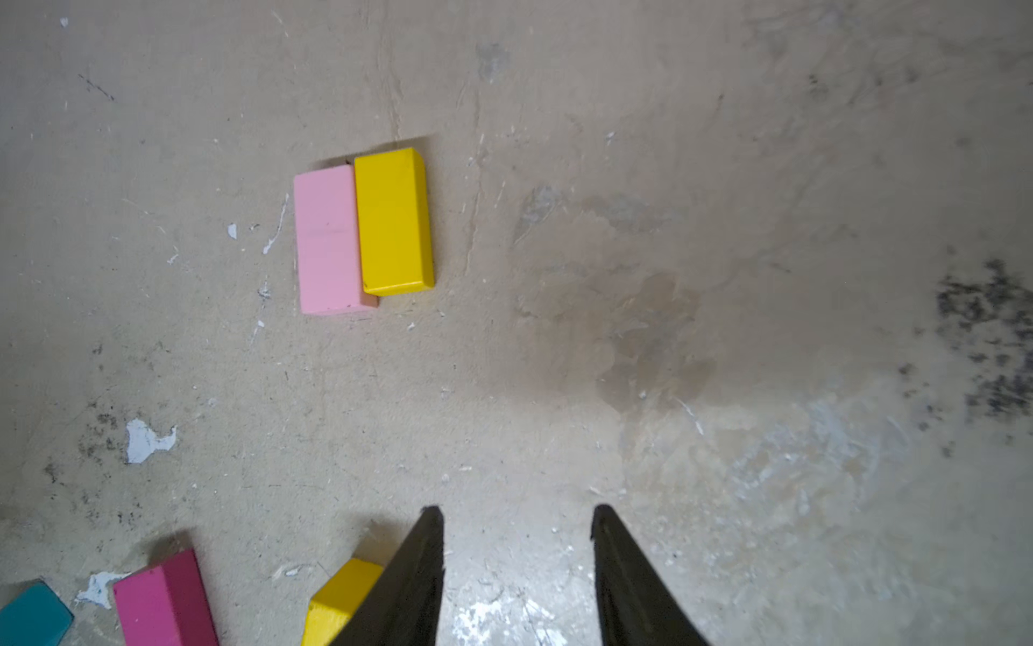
width across the yellow block near x=389, y=173 (meters): 0.031
